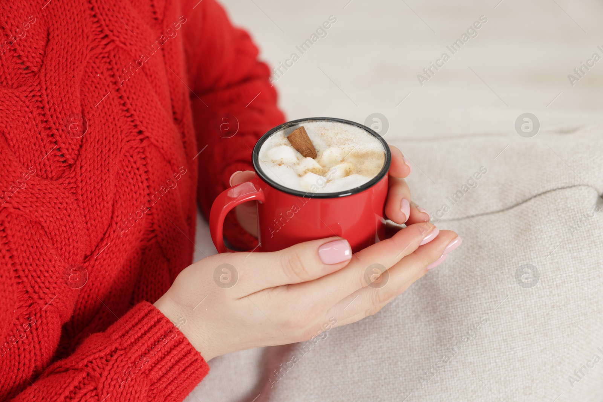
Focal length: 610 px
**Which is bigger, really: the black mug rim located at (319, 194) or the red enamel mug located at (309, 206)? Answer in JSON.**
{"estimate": "red enamel mug"}

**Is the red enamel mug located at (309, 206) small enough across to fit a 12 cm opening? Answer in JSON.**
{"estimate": true}

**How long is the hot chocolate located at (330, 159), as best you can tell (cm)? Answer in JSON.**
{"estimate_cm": 7.9}

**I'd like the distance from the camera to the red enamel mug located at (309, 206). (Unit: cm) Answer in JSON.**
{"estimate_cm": 35.4}

